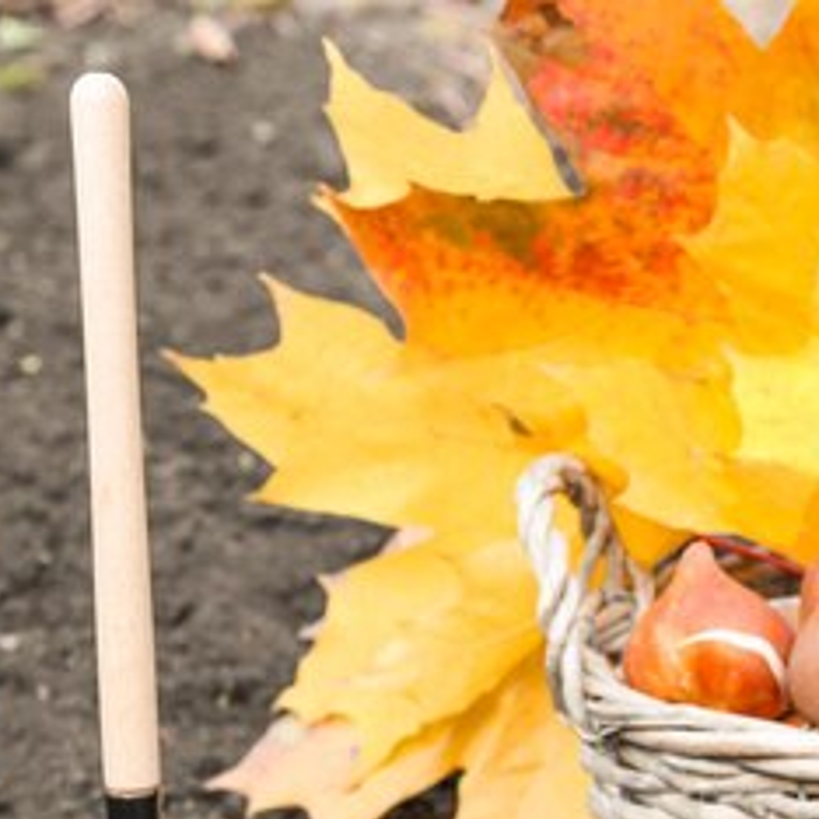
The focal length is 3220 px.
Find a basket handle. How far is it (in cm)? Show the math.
Pixel: (561, 572)
Opposite edges: (561, 456), (575, 729)
Apparent size = √((575 − 561)² + (729 − 456)²) = 273 px
Real size ≈ 5.6 cm
Distance = focal length × real size ÷ apparent size = 3220 × 5.6 ÷ 273 = 66.1 cm
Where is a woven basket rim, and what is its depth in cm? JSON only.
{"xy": [792, 736], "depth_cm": 64.1}
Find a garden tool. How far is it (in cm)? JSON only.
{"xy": [120, 530], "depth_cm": 62.0}
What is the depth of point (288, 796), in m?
0.78
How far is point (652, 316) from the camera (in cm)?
72.9
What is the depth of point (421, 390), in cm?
73.0
